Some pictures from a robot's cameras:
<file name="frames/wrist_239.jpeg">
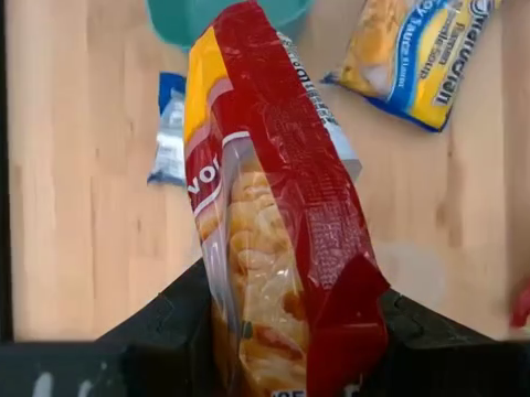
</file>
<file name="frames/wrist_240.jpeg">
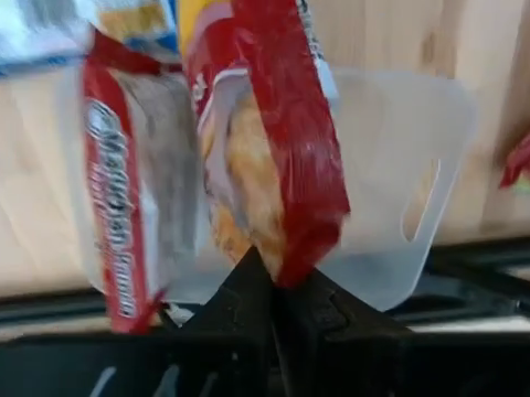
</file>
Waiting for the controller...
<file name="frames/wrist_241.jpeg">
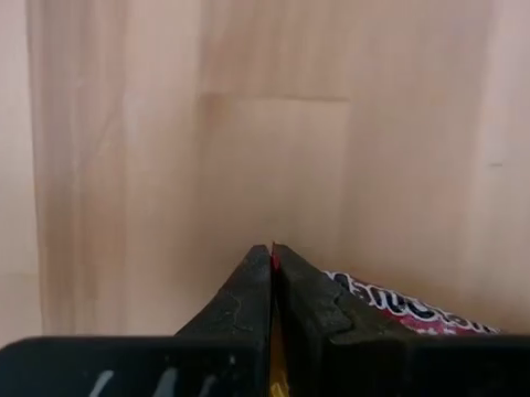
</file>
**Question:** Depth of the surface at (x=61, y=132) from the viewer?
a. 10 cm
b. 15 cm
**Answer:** a.

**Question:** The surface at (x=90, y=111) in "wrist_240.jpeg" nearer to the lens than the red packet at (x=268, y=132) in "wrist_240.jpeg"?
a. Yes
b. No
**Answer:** b.

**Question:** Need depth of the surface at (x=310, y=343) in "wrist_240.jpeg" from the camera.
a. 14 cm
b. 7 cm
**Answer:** b.

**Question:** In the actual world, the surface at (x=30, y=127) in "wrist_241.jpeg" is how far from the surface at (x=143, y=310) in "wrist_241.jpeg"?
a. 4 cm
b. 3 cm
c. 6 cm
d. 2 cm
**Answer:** c.

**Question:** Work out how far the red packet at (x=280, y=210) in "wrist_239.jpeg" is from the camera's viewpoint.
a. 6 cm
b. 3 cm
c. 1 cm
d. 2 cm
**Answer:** a.

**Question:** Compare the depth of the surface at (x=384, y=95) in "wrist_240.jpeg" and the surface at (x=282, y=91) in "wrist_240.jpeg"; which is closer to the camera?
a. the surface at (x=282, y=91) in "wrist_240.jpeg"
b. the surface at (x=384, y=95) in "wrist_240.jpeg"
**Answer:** a.

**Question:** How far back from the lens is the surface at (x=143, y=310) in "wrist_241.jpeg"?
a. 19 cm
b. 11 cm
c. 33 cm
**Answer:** b.

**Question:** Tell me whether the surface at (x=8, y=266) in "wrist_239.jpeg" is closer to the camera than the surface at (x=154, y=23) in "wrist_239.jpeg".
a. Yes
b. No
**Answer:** b.

